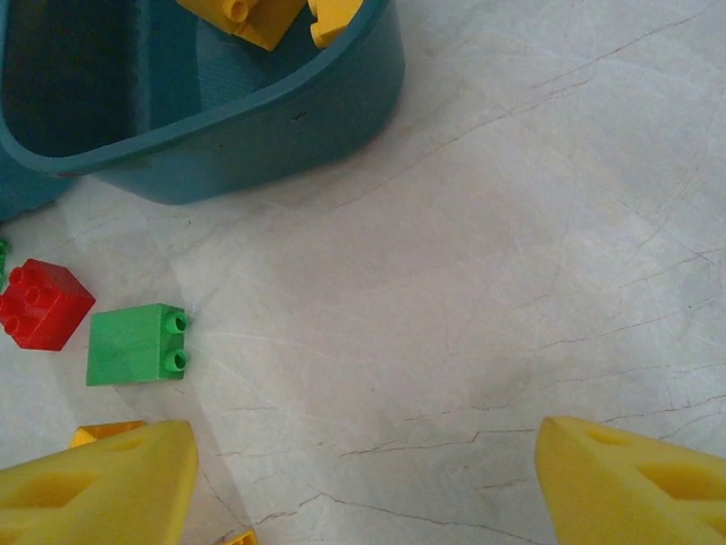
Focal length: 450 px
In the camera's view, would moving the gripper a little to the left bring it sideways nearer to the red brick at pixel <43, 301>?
yes
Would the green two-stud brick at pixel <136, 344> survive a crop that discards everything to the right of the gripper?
yes
